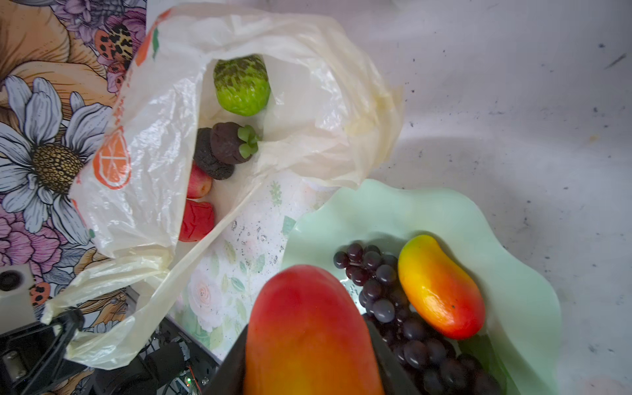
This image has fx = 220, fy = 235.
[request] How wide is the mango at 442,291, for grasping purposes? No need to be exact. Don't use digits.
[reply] Five centimetres
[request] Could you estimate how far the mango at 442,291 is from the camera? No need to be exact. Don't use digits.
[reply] Eighteen centimetres
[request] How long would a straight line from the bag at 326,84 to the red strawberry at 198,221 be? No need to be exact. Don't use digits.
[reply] Thirty-two centimetres
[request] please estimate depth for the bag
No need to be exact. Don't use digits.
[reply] Twelve centimetres
